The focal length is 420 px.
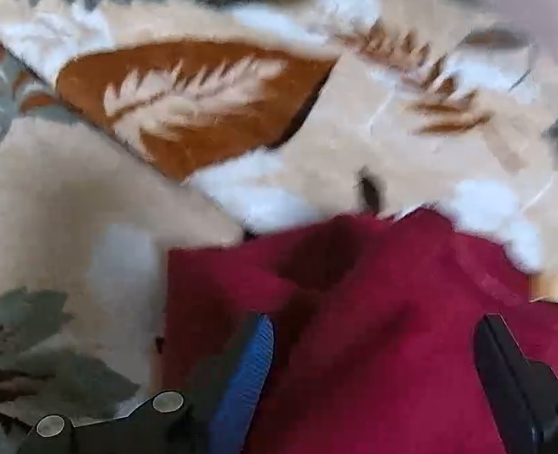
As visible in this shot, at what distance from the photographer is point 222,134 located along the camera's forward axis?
0.709 ft

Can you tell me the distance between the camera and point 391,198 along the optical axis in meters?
0.243

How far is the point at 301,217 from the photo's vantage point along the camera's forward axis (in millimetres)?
213

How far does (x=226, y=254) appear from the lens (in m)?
0.182

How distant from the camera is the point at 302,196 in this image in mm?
217

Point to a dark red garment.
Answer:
(411,390)

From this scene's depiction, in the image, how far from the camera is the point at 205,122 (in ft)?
0.709

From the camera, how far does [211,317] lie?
162 millimetres

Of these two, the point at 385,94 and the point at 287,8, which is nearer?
the point at 385,94

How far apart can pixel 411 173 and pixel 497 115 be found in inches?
3.44

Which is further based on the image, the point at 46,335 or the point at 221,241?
the point at 221,241

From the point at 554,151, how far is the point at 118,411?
12.48 inches

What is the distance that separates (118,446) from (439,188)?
0.234 meters

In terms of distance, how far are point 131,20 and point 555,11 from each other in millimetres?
352

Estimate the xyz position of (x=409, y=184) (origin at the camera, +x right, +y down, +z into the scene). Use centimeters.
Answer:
(8.0, -2.6, 24.9)

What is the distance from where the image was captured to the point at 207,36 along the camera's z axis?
23.8 centimetres

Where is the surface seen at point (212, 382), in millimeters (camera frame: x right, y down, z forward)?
(-16, 34, 88)

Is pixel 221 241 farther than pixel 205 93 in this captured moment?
No

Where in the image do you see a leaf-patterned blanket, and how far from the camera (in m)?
[33,156], 0.199 m
